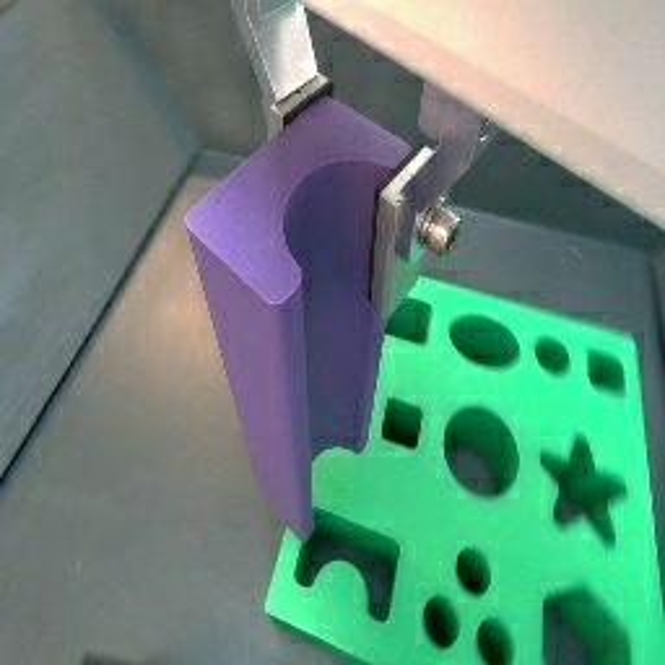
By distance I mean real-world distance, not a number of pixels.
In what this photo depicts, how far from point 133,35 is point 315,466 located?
0.440 m

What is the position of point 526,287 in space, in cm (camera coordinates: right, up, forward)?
(20.6, 3.5, 41.4)

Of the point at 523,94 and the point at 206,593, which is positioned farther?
the point at 206,593

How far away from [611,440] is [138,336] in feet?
1.354

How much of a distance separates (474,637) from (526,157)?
0.342 metres

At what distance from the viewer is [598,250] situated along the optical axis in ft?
1.419

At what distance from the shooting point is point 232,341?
0.125 meters

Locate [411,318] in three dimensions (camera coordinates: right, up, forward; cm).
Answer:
(7.8, 1.0, 36.6)

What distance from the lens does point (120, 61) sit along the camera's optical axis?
18.78 inches

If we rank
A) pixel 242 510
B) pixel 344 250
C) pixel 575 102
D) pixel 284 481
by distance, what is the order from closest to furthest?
pixel 575 102 < pixel 344 250 < pixel 284 481 < pixel 242 510

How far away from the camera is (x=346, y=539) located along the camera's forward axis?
0.297 metres

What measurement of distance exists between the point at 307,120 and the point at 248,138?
0.416 meters

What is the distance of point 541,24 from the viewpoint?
6.1 centimetres

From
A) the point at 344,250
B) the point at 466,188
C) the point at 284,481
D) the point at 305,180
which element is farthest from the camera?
the point at 466,188

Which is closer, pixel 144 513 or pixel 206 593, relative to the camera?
pixel 206 593

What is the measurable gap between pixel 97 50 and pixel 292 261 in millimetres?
494

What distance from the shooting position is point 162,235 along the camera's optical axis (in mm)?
465

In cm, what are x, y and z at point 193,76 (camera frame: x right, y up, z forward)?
(-15.7, 22.8, 47.9)

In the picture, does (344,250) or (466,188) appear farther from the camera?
(466,188)

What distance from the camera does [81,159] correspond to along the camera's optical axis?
43.1cm

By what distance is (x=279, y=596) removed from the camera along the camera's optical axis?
252 millimetres

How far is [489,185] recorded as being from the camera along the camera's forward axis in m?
0.441

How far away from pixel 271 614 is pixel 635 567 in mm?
228
